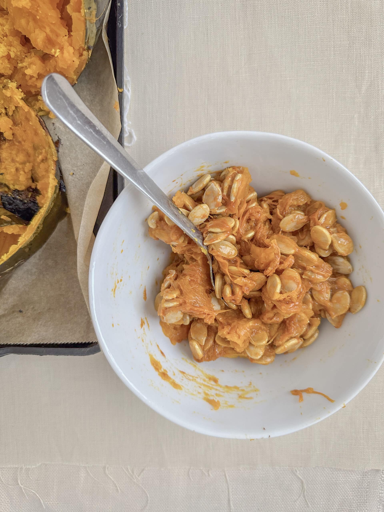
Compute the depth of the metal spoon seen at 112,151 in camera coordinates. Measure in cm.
27.5 centimetres from the camera.

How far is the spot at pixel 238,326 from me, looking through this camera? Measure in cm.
Its depth is about 34.6 centimetres.

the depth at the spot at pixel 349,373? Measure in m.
Maybe 0.333 metres.

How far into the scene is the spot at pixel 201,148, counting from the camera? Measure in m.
I'd estimate 0.323 metres.

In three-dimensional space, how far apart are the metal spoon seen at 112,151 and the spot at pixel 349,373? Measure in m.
About 0.231 metres.

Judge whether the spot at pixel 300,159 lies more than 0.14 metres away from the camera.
yes

